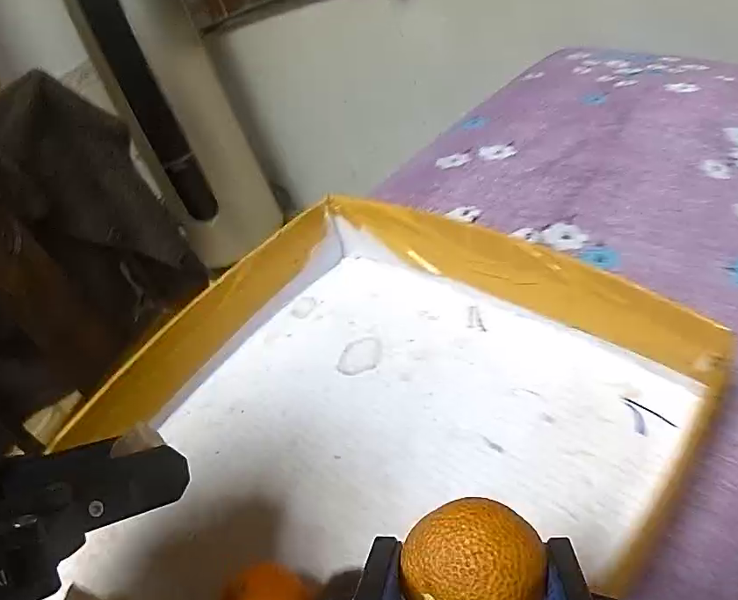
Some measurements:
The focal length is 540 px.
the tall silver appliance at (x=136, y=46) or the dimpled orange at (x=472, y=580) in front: dimpled orange
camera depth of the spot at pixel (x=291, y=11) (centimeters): 151.4
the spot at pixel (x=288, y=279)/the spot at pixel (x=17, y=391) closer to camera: spot at pixel (x=288, y=279)
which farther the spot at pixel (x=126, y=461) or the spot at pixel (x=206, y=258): spot at pixel (x=206, y=258)
